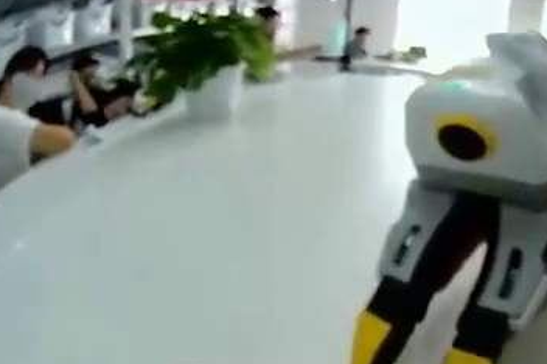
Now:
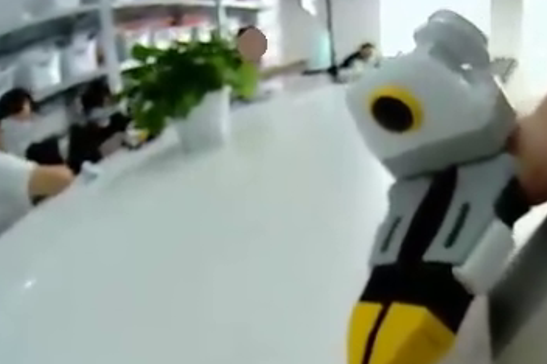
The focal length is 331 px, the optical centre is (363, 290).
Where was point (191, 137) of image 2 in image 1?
[201, 110]
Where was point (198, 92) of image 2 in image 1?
[213, 66]
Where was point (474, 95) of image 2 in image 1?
moved
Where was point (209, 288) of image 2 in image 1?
[214, 263]
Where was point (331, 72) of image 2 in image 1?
[343, 61]
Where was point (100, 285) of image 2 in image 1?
[99, 250]
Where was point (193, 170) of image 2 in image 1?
[201, 143]
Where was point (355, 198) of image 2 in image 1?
[365, 189]
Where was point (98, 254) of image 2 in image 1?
[99, 218]
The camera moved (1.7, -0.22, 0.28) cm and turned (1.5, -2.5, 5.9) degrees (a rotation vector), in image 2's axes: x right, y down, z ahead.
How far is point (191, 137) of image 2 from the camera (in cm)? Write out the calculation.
Same point in image 1: (201, 110)
Lens distortion: too large to triangulate
Estimated depth ≈ 65.4 cm
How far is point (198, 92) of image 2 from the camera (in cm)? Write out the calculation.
Same point in image 1: (213, 66)
Lens distortion: too large to triangulate
Estimated depth ≈ 56.2 cm
